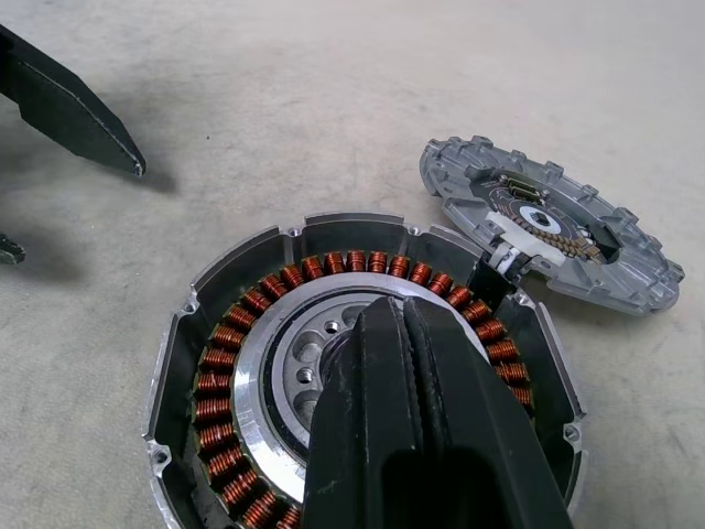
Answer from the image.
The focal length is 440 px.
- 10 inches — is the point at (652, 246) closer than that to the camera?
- Yep.
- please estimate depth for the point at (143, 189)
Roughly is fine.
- It's 0.17 meters away.
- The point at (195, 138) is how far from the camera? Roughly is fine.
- Close to 0.19 meters.
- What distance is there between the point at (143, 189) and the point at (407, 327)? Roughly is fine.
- I'd say 0.13 meters.
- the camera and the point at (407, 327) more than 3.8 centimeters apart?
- Yep.
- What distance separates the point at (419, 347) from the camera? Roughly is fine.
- I'd estimate 0.07 meters.
